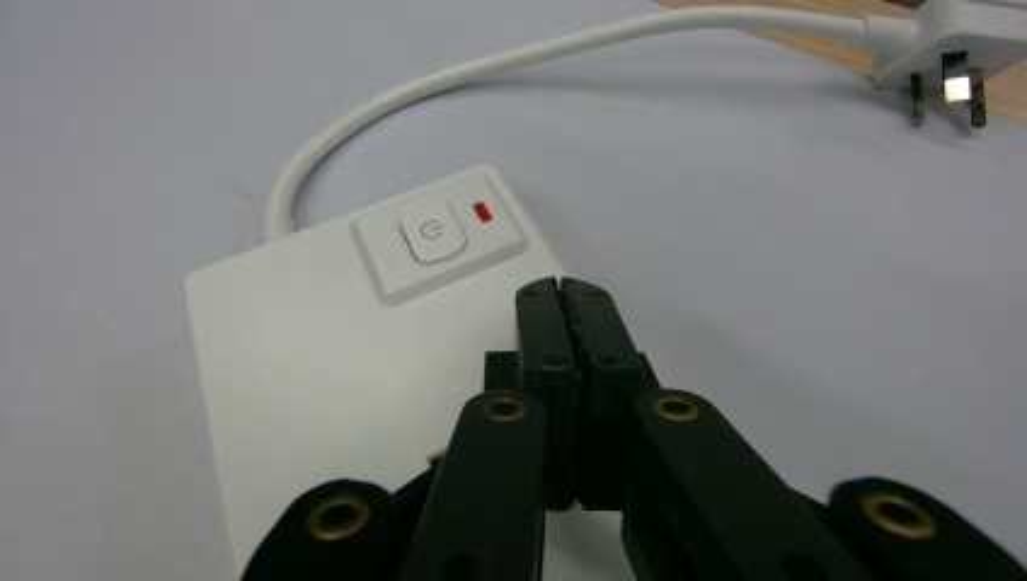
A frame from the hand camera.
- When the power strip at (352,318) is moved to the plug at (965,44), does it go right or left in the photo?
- Right.
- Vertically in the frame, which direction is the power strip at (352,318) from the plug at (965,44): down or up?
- Down.
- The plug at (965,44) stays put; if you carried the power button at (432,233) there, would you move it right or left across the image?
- Right.
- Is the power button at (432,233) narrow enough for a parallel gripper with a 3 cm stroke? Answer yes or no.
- Yes.
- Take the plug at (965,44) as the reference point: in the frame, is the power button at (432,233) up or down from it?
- Down.
